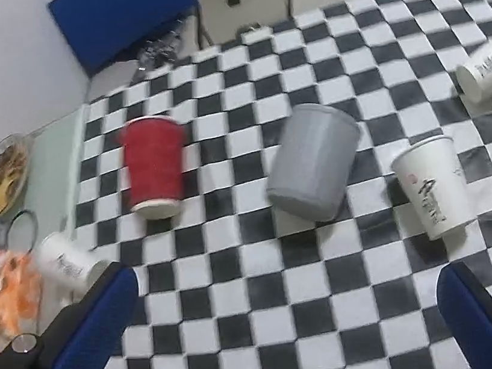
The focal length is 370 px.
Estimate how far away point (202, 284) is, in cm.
40.7
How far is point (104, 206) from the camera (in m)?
0.49
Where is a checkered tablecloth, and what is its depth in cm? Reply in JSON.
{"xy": [283, 350], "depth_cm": 35.1}
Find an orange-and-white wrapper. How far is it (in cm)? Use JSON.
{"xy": [8, 290], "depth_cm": 41.0}
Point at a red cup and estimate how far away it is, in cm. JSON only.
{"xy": [153, 165], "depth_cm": 42.4}
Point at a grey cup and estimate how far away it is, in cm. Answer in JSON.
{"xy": [311, 168], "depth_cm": 35.7}
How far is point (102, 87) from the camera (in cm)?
110.0
